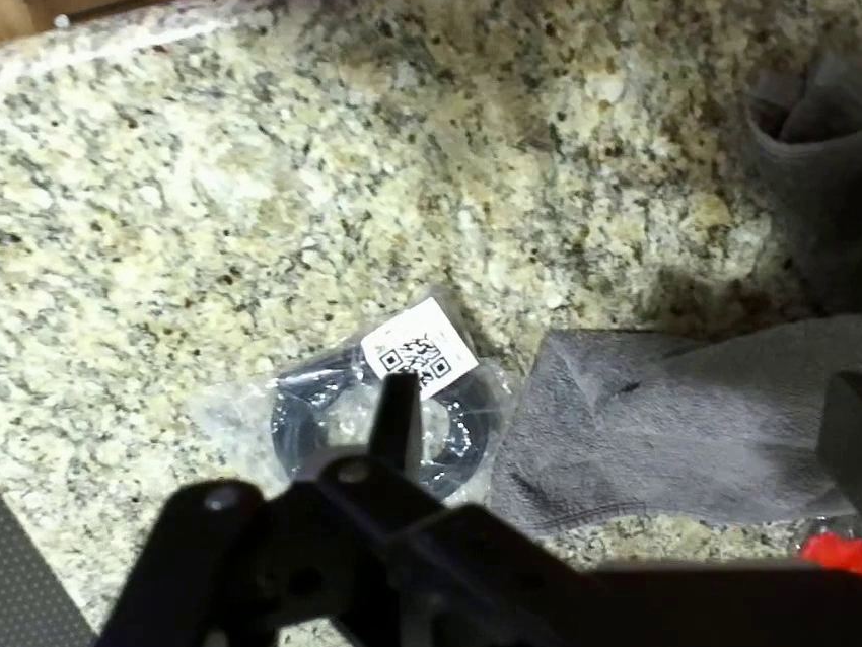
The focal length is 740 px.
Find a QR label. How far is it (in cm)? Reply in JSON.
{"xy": [417, 345], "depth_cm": 41.7}
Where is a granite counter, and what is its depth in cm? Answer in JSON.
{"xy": [139, 198], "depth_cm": 39.7}
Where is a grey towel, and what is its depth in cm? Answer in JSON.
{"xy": [676, 421], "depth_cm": 38.3}
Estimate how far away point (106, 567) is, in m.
0.511
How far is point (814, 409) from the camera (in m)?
0.366
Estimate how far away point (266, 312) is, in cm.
43.7
